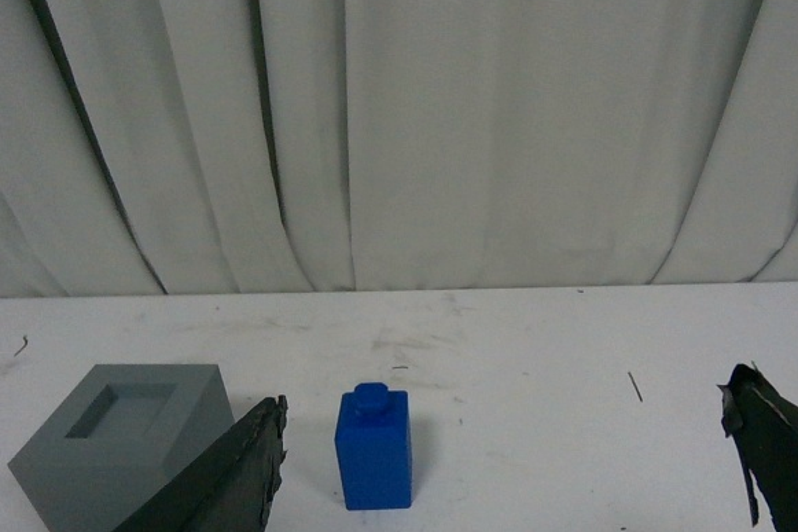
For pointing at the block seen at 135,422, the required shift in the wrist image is down.
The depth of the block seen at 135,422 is 0.35 m.
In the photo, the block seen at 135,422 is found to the left of the gripper.
